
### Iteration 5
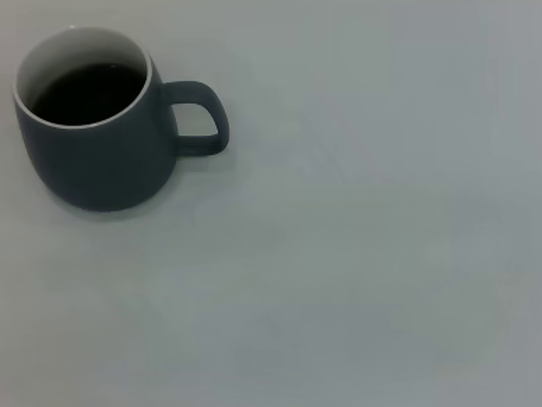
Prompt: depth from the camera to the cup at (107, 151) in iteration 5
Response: Somewhere near 51.6 centimeters.

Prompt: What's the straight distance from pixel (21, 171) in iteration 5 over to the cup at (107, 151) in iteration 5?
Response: I get 9.0 centimeters.


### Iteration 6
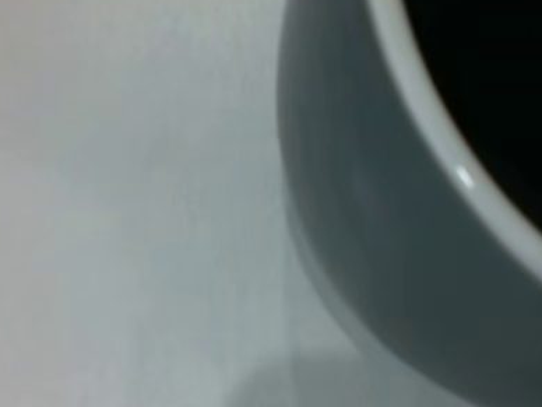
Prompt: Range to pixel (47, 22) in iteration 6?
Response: Roughly 17.0 centimeters from the viewpoint.

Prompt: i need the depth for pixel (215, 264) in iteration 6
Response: About 16.0 centimeters.

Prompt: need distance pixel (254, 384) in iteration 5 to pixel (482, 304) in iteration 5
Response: Looks like 15.1 centimeters.

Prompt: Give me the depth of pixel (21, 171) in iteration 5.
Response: It's 57.5 centimeters away.

